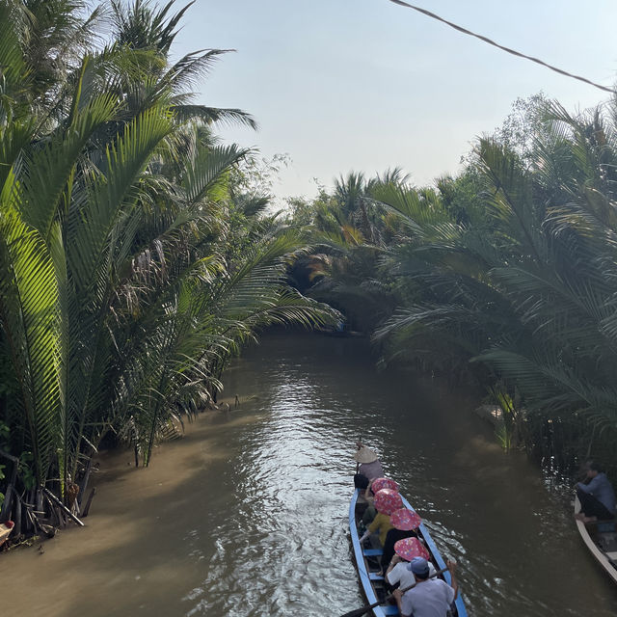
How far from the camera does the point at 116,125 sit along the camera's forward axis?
9.03 metres

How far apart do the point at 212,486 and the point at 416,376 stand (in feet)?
34.7

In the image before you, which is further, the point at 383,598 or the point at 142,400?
the point at 142,400

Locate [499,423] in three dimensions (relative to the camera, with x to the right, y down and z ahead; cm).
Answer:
(414, 249, 1220)

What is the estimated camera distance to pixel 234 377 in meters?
19.5

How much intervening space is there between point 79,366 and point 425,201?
7.56m

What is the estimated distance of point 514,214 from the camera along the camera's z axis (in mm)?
8852

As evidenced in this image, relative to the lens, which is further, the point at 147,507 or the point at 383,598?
the point at 147,507

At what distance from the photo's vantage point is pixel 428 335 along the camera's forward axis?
1246 cm

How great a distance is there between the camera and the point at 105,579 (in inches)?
271

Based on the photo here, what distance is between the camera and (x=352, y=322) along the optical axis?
29156mm

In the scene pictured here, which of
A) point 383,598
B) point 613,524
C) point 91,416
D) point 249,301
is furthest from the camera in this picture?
point 249,301

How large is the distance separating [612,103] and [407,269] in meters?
4.57

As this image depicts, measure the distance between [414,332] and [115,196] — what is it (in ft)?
22.1

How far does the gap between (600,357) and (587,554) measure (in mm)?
2629

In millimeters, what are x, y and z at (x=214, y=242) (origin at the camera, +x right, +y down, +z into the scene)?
(-1666, -1171, 9984)

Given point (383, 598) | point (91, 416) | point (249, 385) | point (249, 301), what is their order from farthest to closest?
point (249, 385) → point (249, 301) → point (91, 416) → point (383, 598)

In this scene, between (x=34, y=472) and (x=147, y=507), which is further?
(x=147, y=507)

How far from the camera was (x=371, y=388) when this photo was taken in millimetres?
17625

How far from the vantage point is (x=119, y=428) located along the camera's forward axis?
1027 centimetres

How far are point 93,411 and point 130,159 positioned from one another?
13.1 ft

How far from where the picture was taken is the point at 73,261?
7215 mm

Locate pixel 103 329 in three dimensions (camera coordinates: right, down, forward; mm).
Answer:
(-2877, 291, 7910)
